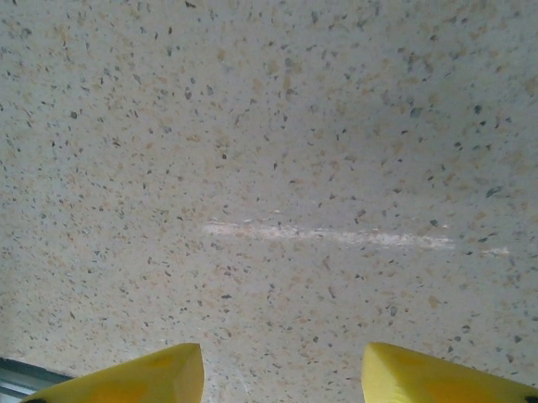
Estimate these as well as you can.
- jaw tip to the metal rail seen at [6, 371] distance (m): 0.34
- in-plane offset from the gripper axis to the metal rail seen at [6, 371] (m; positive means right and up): [-0.24, -0.18]
